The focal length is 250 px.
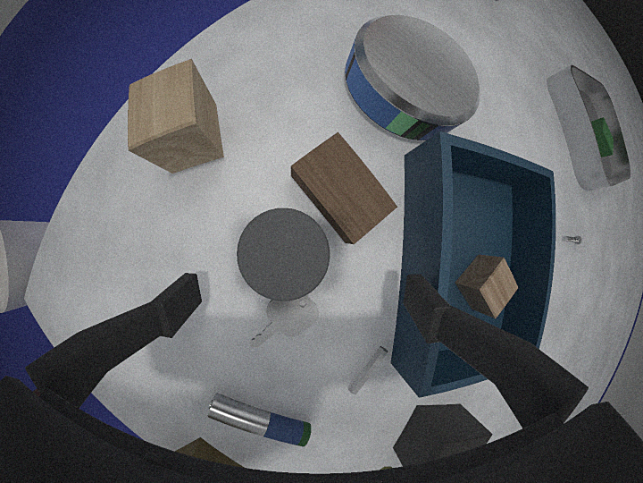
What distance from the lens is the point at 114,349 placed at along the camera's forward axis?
0.063 meters

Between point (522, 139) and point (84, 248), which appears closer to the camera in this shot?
point (84, 248)

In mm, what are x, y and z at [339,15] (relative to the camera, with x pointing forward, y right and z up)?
(137, 14, 171)

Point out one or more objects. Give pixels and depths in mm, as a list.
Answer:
- battery [259,421]: 123 mm
- tray [484,223]: 151 mm
- cylinder [283,254]: 101 mm
- key [288,318]: 136 mm
- block [342,189]: 120 mm

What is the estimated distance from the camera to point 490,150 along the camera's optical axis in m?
0.108

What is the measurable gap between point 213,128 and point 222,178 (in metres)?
0.029

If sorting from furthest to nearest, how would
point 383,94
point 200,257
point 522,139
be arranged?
point 522,139 → point 200,257 → point 383,94

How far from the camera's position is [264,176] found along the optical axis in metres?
0.136

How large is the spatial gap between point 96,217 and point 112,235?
0.021 meters

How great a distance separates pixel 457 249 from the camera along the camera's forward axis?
14.8 centimetres

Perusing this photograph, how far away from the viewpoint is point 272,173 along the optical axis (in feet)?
0.446

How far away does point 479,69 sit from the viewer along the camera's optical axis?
6.02 inches

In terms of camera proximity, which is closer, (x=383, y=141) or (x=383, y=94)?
(x=383, y=94)

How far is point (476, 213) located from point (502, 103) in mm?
113

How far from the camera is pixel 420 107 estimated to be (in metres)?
0.109

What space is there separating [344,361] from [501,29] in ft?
1.192

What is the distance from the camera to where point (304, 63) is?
5.35 inches

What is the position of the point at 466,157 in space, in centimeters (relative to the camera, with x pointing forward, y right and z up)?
(11.7, 8.0, 4.6)
